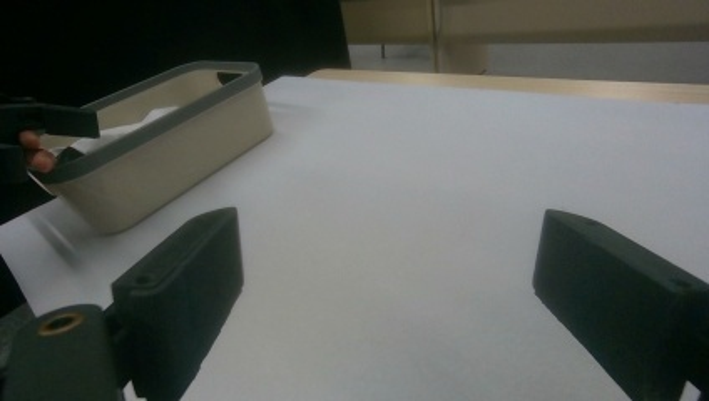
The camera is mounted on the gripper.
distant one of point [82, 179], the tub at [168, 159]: The tub at [168, 159].
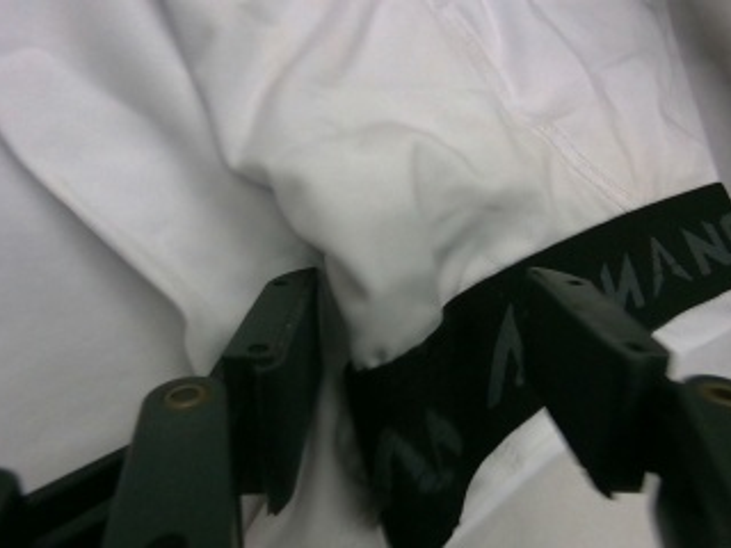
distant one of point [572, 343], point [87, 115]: Point [87, 115].
